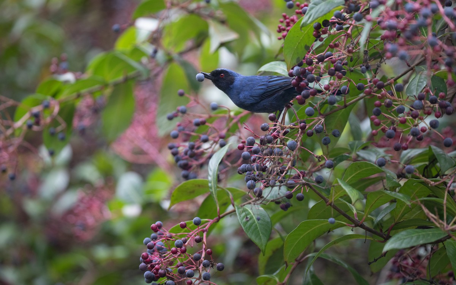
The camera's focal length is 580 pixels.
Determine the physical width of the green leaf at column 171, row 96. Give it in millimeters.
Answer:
Close to 42 mm.
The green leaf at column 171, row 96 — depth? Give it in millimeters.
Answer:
That's 844 mm.
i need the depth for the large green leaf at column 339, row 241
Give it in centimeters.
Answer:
Around 55.1 cm.
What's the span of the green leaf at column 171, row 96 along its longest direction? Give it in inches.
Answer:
That's around 4.2 in.
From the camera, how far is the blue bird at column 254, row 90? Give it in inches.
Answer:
Depth: 24.5 in.
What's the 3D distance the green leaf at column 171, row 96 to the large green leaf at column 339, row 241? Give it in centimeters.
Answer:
I get 38.5 cm.
